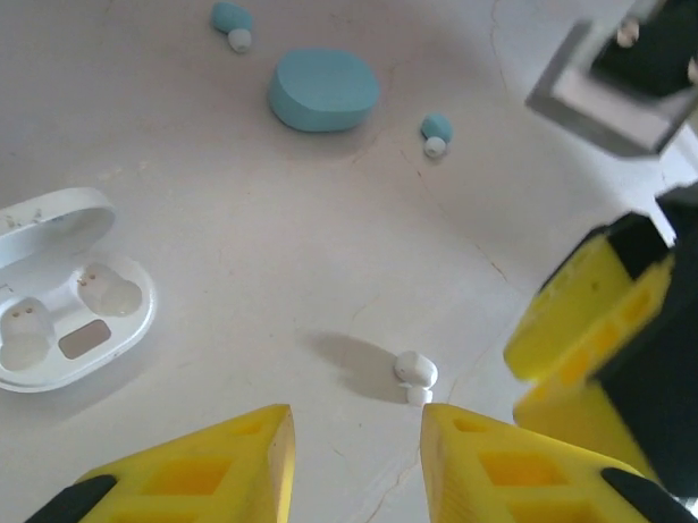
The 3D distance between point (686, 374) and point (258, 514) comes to 99 millimetres.
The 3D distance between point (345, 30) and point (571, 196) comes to 201 millimetres.
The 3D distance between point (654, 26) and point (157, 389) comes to 203 millimetres.
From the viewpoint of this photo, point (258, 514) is 64 millimetres away.
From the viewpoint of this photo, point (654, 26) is 118 millimetres away.
